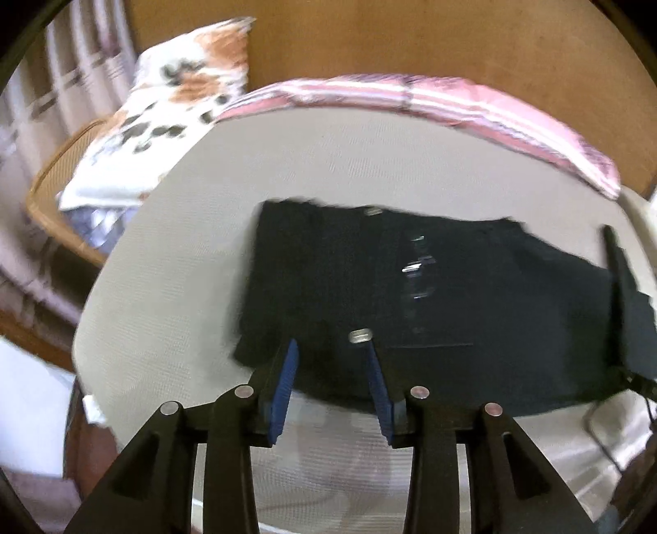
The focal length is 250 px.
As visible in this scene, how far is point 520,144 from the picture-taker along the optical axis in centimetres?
36.8

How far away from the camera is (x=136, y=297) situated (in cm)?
23.3

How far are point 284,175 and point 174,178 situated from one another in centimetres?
20.6

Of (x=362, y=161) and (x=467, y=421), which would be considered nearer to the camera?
(x=467, y=421)

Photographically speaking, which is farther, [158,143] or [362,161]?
[158,143]

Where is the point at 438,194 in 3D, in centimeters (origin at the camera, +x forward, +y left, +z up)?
(30.1, -14.5, 10.9)

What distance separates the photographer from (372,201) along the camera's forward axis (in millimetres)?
295

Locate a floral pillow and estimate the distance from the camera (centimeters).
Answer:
[164,123], 42.0 centimeters

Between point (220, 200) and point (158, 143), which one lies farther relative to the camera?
point (158, 143)

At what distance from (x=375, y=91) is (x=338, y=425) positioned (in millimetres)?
534

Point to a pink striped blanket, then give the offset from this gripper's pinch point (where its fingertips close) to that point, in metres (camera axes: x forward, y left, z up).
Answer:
[431, 103], offset (0.249, -0.201, 0.376)

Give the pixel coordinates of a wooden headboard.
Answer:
[411,41]

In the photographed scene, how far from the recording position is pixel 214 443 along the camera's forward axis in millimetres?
52

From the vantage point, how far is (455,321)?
0.666ft

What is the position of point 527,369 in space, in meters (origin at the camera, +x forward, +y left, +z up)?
(0.175, -0.190, -0.088)

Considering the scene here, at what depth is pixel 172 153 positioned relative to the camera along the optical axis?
0.39 m

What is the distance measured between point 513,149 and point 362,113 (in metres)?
0.34

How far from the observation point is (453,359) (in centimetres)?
18.5

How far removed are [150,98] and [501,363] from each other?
925 millimetres

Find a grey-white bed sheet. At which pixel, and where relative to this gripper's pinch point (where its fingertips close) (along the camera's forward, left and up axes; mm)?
(173, 288), offset (110, 172, 23)

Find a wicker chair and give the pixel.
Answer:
(41, 197)

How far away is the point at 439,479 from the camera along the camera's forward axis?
0.04 meters
